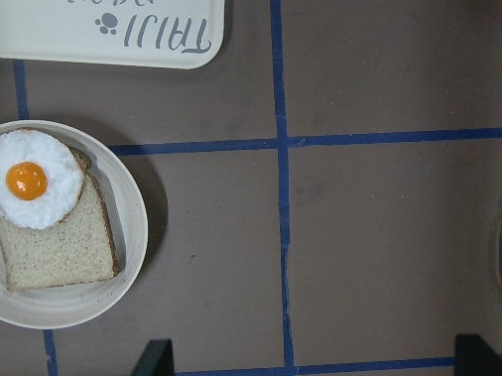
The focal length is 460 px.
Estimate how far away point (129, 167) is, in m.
0.448
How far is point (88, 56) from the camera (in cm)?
42.9
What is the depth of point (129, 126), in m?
0.442
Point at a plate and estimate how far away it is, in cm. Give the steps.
Pixel: (49, 309)
Edge pixels: (52, 122), (52, 327)
Size in pixels = 327 - 122 = 205 px
Real size: about 19.8 cm
Distance = focal length * real size / size in pixels = 460 * 19.8 / 205 = 44.4 cm
